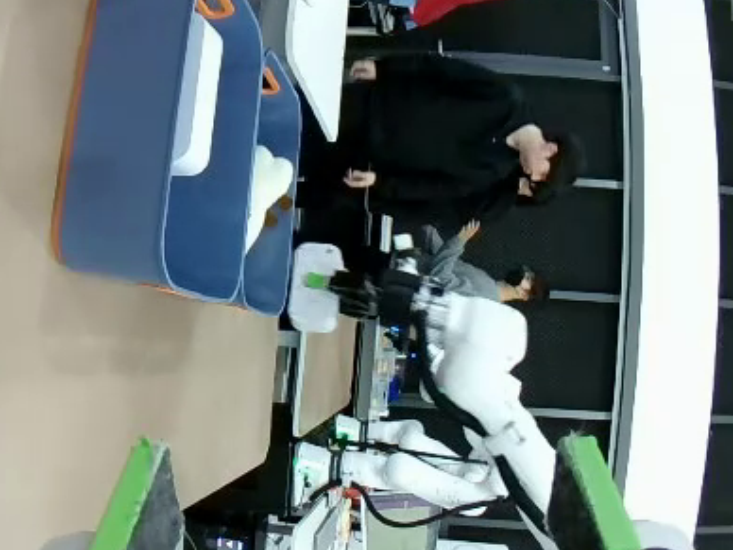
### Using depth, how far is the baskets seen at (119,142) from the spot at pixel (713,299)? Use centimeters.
Approx. 430.2 cm

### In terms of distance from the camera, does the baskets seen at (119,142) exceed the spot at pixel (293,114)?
No

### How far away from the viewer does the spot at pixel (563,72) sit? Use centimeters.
Approx. 440.0 cm

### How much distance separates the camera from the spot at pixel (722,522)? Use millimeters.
Approx. 3975 mm

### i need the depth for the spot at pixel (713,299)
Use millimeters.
Approx. 4024 mm

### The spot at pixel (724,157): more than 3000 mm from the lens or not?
Yes

